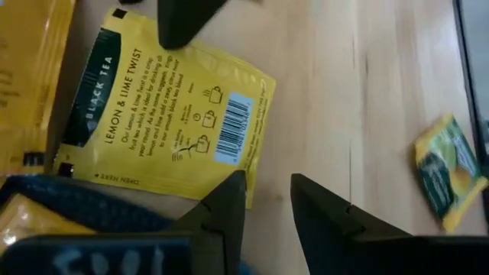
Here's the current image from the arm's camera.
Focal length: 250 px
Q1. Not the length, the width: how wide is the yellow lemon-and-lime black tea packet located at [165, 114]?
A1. roughly 3 inches

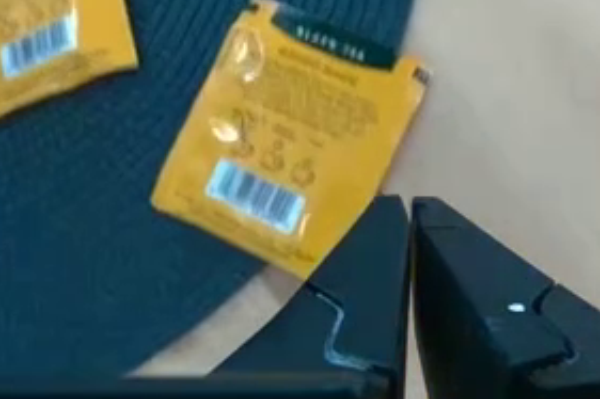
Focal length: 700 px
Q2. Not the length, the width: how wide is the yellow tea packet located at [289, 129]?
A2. roughly 3 inches

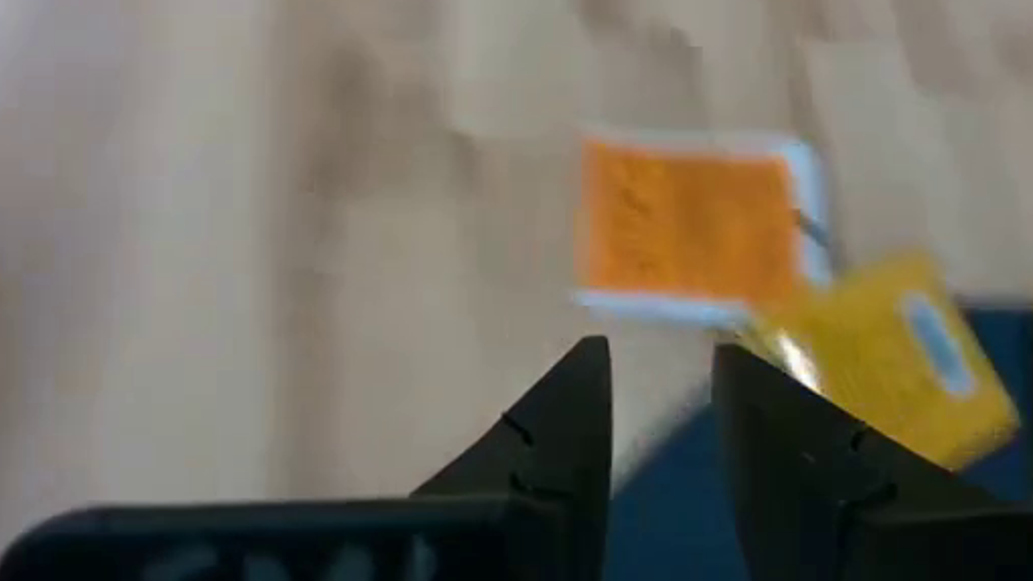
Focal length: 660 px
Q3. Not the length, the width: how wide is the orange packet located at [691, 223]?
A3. roughly 3 inches

